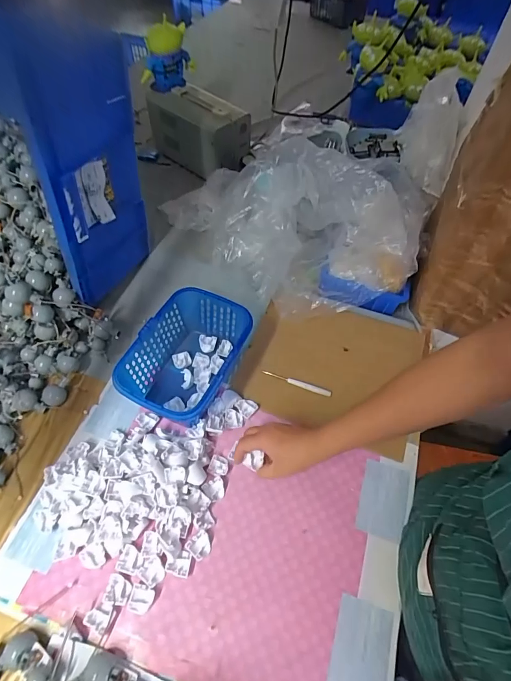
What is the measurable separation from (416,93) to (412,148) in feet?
1.838

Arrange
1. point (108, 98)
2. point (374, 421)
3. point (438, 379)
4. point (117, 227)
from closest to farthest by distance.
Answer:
point (438, 379) → point (374, 421) → point (108, 98) → point (117, 227)

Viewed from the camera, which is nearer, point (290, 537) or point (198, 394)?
point (290, 537)

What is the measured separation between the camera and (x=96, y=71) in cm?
53.4

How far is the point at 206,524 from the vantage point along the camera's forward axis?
0.539 meters

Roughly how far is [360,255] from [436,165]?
0.301 metres

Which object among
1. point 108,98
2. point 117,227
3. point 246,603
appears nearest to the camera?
point 246,603

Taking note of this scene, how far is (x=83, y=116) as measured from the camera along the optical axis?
0.554 meters

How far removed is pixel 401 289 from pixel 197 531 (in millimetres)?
558

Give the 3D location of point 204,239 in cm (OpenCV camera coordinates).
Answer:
(-12.1, -24.0, 88.3)

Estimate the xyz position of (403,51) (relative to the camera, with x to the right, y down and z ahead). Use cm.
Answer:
(45.8, -89.7, 115.4)

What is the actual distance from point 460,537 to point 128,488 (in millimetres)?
425

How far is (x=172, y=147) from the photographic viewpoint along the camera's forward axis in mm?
967

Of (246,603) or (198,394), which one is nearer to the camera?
(246,603)

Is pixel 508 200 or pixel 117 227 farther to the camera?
pixel 117 227

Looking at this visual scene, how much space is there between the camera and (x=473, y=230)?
585mm

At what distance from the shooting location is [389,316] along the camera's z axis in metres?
0.772

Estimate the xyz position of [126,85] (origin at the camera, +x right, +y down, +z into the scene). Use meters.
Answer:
(-0.206, -0.407, 0.594)

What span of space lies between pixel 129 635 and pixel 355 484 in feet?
1.215

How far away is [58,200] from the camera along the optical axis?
53.5 centimetres

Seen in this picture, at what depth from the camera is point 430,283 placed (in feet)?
2.291

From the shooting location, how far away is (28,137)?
0.486 m

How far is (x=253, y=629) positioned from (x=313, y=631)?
79 millimetres
